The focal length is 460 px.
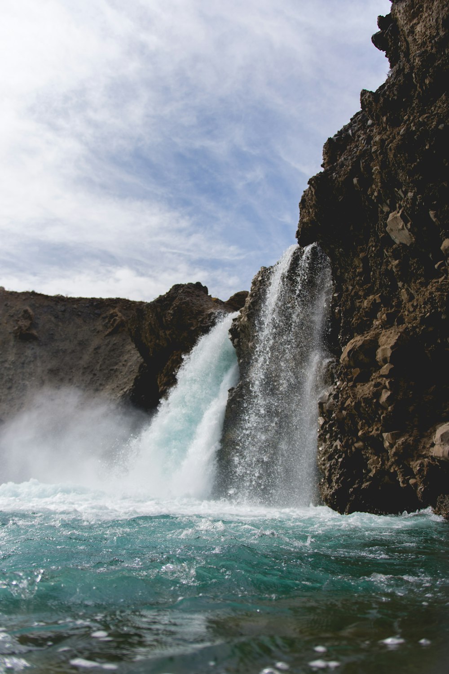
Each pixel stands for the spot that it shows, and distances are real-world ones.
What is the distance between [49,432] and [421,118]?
26329mm

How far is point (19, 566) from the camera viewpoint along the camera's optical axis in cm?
582

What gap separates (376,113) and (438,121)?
2.30 metres

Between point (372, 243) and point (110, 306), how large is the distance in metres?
28.9

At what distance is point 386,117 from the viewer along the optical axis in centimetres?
1106

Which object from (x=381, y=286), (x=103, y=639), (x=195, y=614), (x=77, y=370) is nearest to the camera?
(x=103, y=639)

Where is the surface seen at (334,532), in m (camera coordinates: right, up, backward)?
(1.98, -3.51, -8.34)

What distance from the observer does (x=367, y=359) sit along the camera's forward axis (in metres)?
11.2

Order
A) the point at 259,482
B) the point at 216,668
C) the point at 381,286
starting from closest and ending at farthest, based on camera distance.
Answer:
the point at 216,668 → the point at 381,286 → the point at 259,482

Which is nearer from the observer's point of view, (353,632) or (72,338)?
(353,632)

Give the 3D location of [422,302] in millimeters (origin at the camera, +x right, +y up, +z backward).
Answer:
(4302, 745, -10086)

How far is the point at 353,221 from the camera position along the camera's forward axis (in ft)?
42.1

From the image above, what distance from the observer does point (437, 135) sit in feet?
31.3

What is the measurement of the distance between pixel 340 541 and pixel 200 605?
159 inches

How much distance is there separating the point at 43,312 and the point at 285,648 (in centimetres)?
3741

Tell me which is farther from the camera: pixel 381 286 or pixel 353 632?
pixel 381 286

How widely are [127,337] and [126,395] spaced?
7193 millimetres

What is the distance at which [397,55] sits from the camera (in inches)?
465

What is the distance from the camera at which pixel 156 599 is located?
14.4 feet

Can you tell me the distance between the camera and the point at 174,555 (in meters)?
6.29

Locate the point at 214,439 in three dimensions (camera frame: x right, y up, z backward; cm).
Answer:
(-36, -382, -1739)

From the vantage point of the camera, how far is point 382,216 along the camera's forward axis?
1144 cm

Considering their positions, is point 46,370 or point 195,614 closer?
point 195,614
